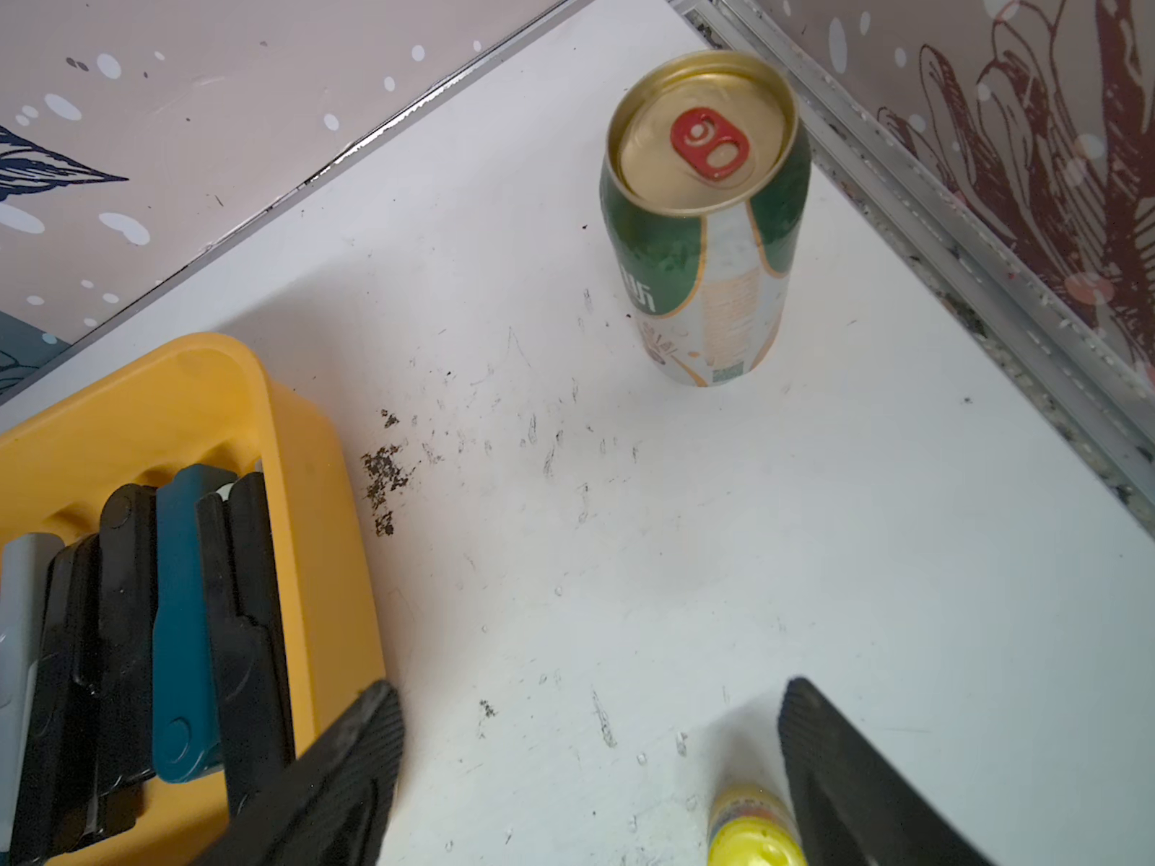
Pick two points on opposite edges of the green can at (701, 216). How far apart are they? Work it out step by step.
True size ≈ 6.1 cm
Edge pixels: (600, 203), (799, 230)
Apparent size = √((799 − 600)² + (230 − 203)²) = 201 px
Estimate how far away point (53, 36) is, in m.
0.272
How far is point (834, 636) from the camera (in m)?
0.198
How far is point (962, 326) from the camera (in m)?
0.220
